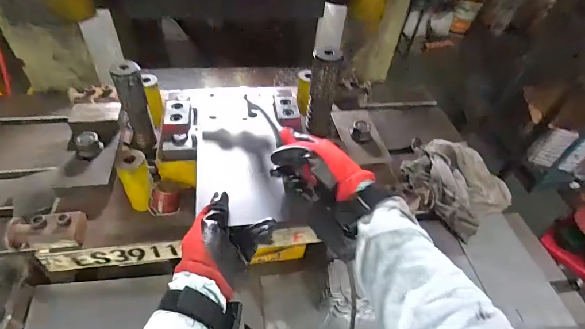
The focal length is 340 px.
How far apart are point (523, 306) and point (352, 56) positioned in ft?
2.427

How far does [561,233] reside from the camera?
1028 mm

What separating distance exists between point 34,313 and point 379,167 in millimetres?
573

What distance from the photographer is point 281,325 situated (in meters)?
0.556

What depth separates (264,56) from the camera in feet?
7.966

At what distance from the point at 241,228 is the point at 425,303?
23.3 cm

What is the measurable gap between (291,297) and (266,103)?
0.343 metres

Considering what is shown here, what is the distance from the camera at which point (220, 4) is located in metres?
2.237

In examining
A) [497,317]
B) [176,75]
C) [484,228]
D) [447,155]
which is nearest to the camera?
[497,317]

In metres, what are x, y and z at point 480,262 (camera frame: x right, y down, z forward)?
(0.368, 0.192, 0.675)

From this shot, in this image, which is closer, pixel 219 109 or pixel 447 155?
pixel 219 109

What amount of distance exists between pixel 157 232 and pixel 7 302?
19.1 centimetres

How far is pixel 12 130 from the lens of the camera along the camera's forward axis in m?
0.831

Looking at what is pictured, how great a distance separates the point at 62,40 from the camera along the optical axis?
0.859m

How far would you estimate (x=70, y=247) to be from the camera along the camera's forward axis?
0.479 meters

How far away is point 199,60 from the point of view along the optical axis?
2.410m

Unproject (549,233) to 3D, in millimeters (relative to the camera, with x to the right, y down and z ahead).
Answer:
(788, 213, 1058)

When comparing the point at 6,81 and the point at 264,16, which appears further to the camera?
the point at 264,16

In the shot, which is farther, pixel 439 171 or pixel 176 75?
pixel 176 75

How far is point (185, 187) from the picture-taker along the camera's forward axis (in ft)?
1.811

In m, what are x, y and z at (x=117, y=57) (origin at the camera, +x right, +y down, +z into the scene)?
(-0.568, -0.346, 1.118)

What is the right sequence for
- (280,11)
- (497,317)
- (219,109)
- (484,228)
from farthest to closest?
(280,11)
(484,228)
(219,109)
(497,317)

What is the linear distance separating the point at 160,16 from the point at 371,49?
160.9 cm
